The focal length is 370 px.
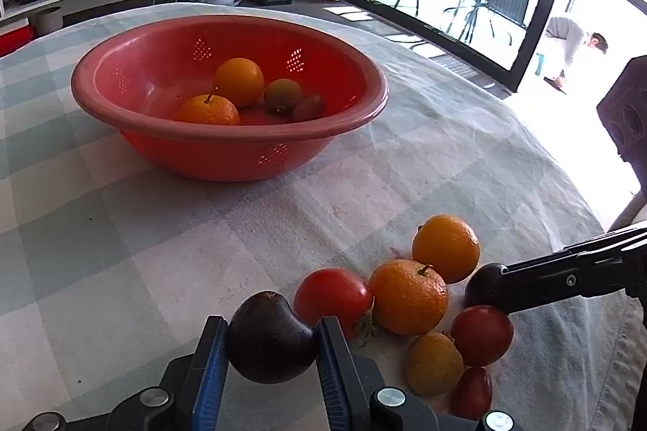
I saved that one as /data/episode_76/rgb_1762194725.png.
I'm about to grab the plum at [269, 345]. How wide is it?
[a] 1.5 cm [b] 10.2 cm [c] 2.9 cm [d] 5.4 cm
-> c
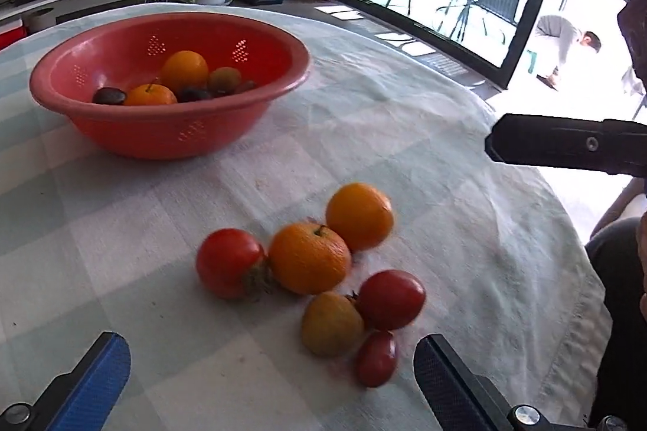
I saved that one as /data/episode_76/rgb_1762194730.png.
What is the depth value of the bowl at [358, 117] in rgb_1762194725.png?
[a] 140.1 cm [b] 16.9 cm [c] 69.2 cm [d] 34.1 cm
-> b
